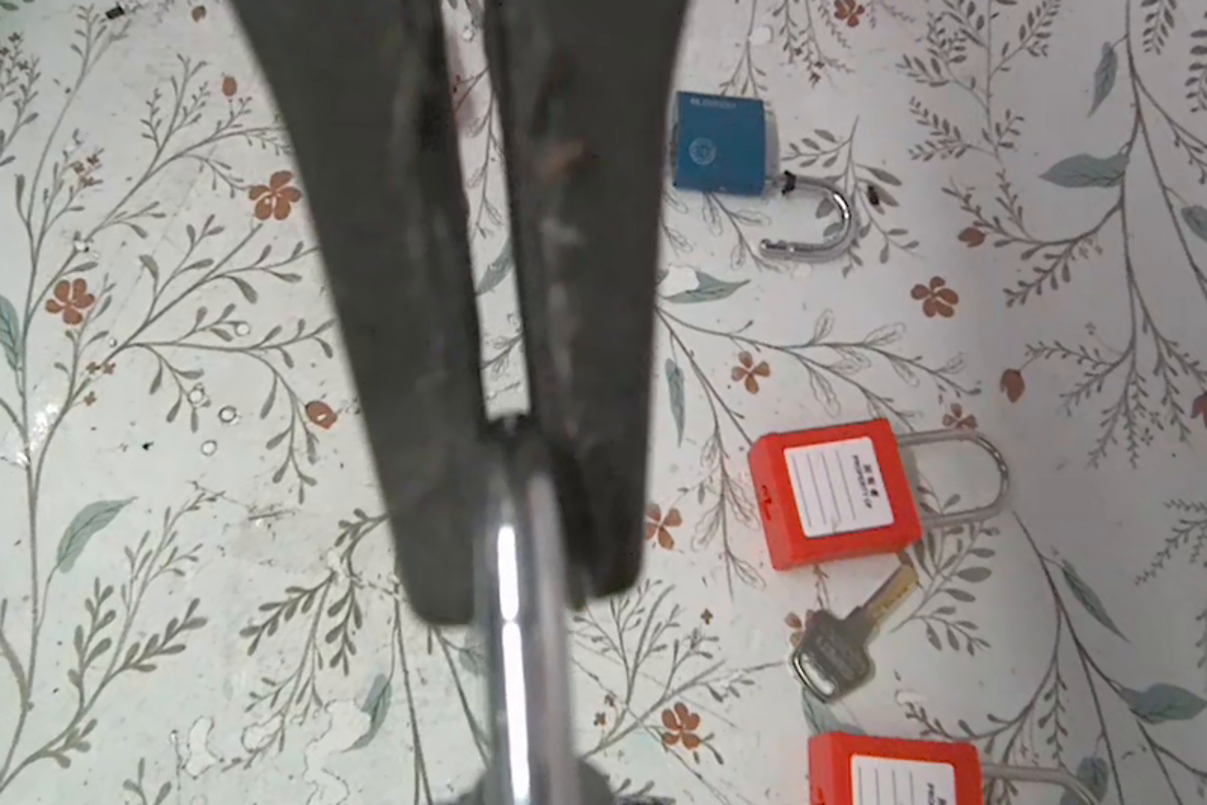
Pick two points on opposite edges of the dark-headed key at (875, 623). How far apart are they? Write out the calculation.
Real size ≈ 4.8 cm
Edges: (798, 673), (919, 596)
Size in pixels = √((919 - 798)² + (673 - 596)²) = 143 px
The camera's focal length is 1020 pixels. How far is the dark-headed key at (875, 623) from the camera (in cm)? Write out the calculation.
Distance = focal length × real size / size in pixels = 1020 × 4.8 / 143 = 34.2 cm
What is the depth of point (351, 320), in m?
0.06
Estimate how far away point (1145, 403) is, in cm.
36.9
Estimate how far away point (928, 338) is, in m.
0.37
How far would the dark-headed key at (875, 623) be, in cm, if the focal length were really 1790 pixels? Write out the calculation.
Distance = focal length × real size / size in pixels = 1790 × 4.8 / 143 = 60.1 cm
